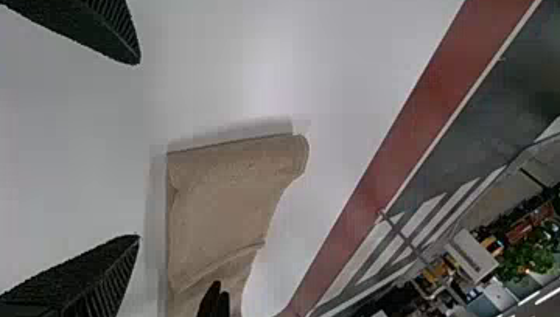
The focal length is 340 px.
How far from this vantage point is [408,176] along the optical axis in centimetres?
342.9

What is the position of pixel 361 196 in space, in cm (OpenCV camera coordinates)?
(74.2, 34.5, 309.3)

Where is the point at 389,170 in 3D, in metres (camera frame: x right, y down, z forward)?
(0.979, 0.103, 3.033)

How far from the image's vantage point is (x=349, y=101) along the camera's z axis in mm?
447

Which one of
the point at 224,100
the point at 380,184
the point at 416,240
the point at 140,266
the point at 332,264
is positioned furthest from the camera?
the point at 416,240

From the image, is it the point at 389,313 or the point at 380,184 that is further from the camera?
the point at 389,313

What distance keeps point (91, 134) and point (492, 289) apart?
11.686 metres

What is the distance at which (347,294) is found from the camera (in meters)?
6.005

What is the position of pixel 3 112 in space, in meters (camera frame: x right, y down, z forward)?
(-0.194, -0.032, 0.230)

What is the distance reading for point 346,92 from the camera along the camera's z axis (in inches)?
16.87

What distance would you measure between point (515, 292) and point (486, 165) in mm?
6594

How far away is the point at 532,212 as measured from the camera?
9357mm

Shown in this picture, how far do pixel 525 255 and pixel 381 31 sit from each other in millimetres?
11322

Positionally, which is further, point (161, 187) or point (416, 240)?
point (416, 240)

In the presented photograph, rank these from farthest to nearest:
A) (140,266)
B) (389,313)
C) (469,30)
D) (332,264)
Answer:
1. (389,313)
2. (332,264)
3. (469,30)
4. (140,266)

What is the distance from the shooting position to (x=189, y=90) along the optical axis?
0.301m

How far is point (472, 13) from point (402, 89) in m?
1.945

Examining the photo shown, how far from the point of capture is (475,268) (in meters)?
6.801

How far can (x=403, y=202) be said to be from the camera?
156.41 inches

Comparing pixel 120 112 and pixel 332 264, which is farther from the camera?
pixel 332 264

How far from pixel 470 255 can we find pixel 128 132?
7.965 m

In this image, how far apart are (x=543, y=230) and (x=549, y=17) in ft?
29.412

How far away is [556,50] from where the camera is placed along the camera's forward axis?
128.12 inches
